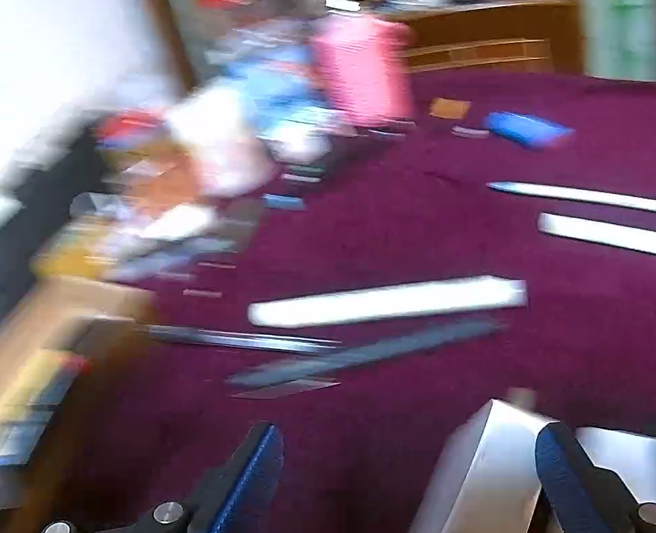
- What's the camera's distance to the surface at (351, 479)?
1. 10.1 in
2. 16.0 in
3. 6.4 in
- 3
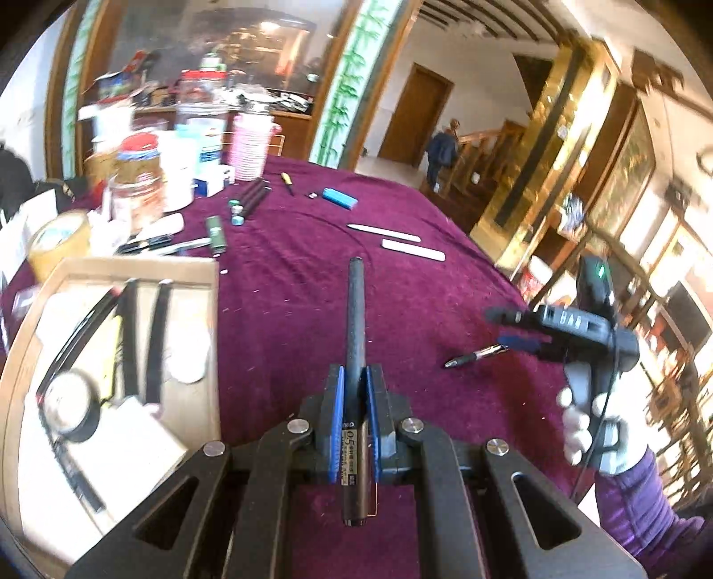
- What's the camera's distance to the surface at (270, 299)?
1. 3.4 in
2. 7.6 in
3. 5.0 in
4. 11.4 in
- 4
